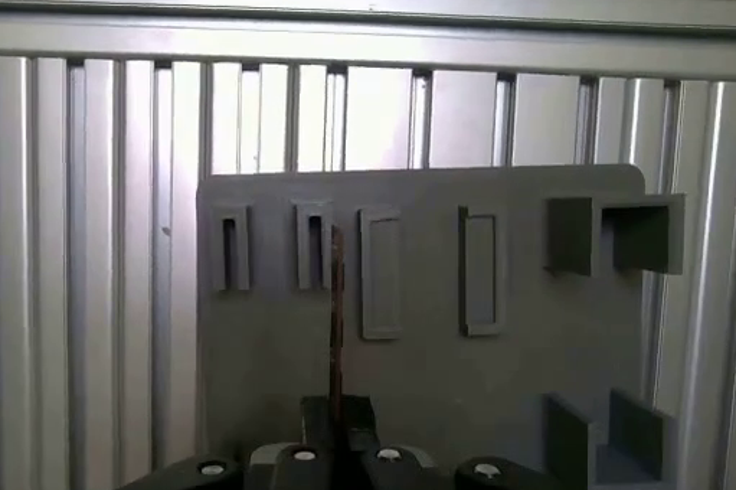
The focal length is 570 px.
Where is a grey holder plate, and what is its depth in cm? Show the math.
Position in the image: (494, 277)
Edges: (199, 314), (639, 332)
Size in pixels = sqrt((639 - 199)^2 + (332 - 314)^2) = 440 px
Physical size ≈ 20.6 cm
Depth = focal length * physical size / size in pixels = 570 * 20.6 / 440 = 26.7 cm
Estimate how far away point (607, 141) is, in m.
0.265
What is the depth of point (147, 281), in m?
0.266
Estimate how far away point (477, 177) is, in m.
0.258
